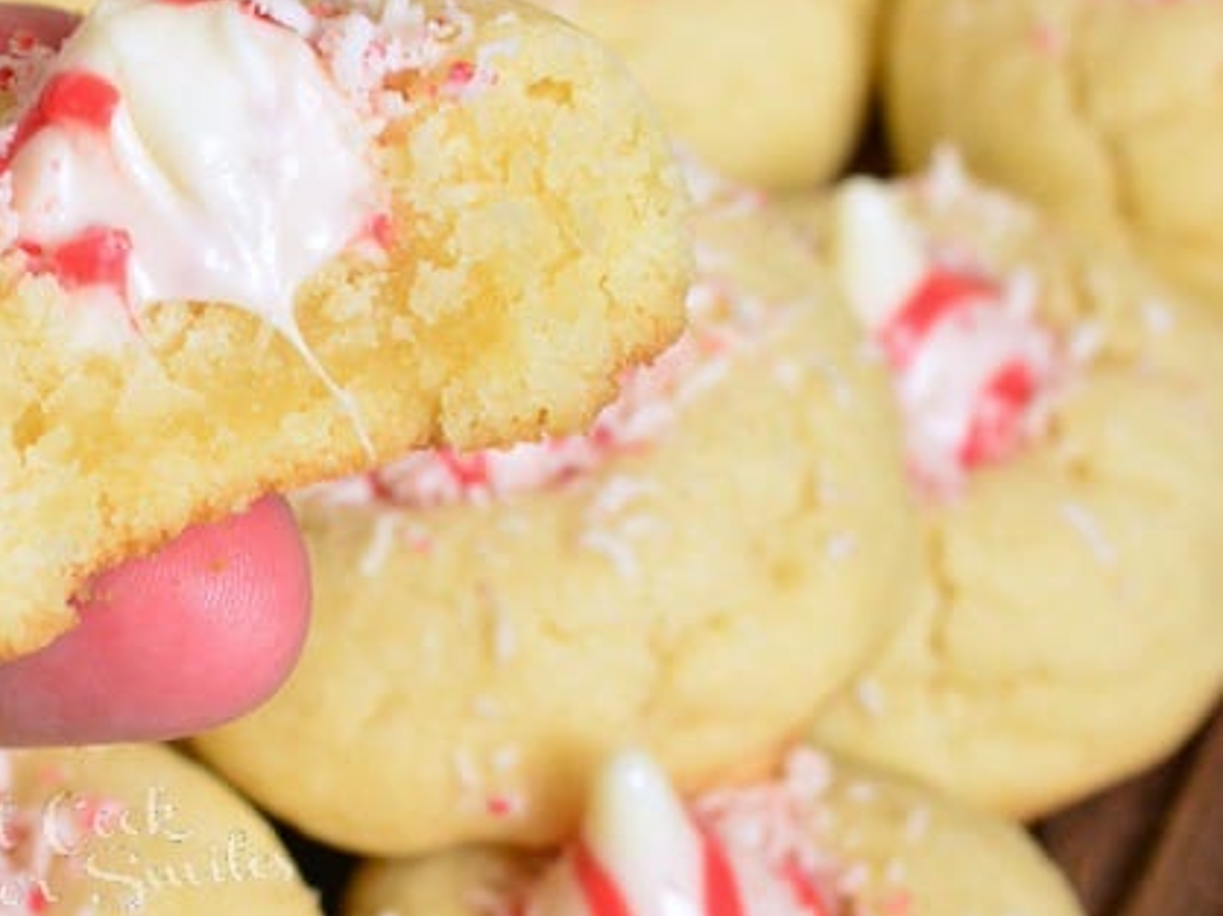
To grasp the melted white chocolate, what opening width is needed? Reply in plain English. -> The melted white chocolate: about 1.7 cm.
Depth reading at the bitten cookie at (206, 291)? Reply in plain English. -> 22.3 cm.
